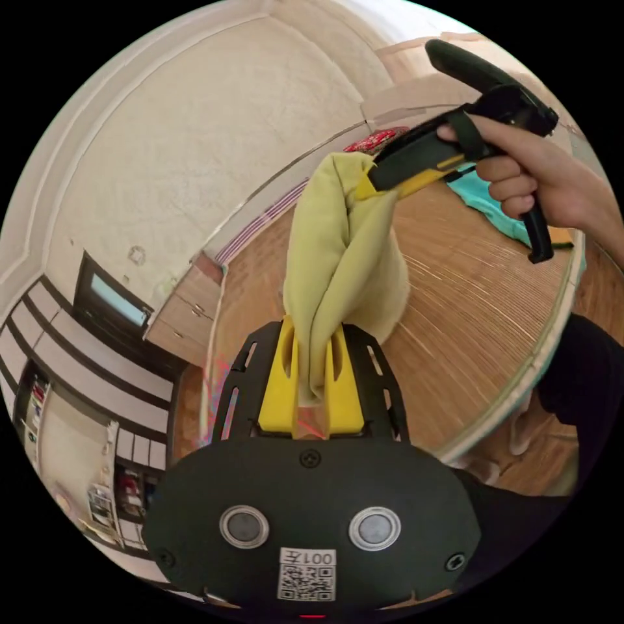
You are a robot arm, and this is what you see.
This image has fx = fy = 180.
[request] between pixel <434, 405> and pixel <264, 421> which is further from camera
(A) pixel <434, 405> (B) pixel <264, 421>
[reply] A
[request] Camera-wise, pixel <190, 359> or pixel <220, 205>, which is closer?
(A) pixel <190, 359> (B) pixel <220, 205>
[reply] B
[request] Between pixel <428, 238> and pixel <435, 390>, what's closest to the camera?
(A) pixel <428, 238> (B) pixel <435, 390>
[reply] B
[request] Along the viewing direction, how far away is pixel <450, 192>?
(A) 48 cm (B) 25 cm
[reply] A
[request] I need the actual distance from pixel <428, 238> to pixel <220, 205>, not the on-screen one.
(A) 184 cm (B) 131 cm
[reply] A
